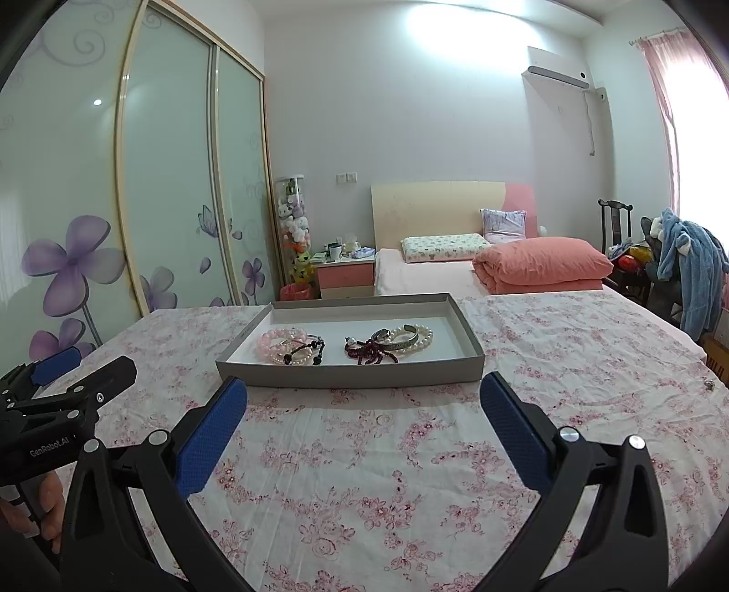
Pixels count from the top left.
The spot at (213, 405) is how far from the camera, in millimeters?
81 millimeters
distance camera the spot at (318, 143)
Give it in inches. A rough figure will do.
84 inches
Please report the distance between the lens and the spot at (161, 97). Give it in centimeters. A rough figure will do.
85 centimeters
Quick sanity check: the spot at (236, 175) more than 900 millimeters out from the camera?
Yes
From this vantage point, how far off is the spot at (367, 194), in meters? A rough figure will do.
2.27 meters
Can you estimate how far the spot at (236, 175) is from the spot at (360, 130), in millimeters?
1092 millimeters
